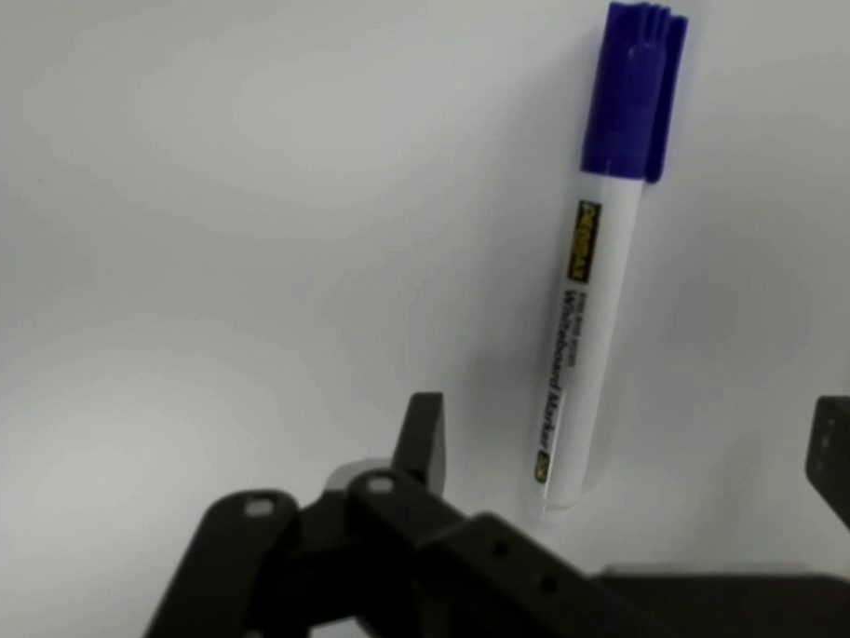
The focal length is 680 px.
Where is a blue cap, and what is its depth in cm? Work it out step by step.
Pixel: (642, 33)
Edges: (595, 84), (673, 97)
Size in the image = √((673 − 595)² + (97 − 84)²) = 79 px
Real size ≈ 1.9 cm
Distance = focal length × real size ÷ size in the image = 680 × 1.9 ÷ 79 = 16.4 cm
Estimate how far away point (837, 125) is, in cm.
16.6
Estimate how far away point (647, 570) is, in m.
0.206
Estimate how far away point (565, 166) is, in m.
0.173
